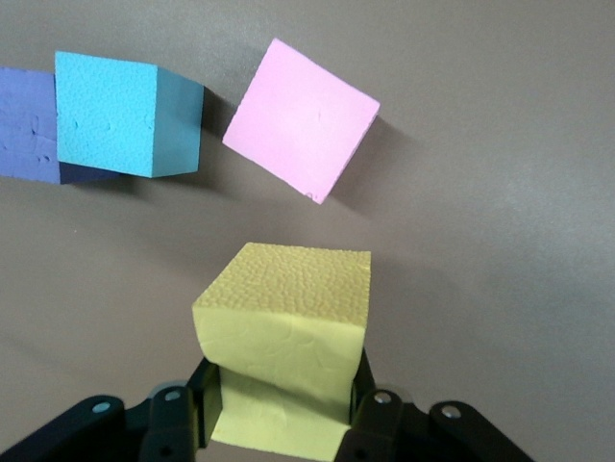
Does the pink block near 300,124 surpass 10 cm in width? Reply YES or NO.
NO.

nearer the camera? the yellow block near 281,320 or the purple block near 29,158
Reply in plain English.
Of the yellow block near 281,320 and the purple block near 29,158, the lower depth value goes to the yellow block.

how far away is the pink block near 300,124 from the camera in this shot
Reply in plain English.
The pink block near 300,124 sits 19.3 cm from the camera.

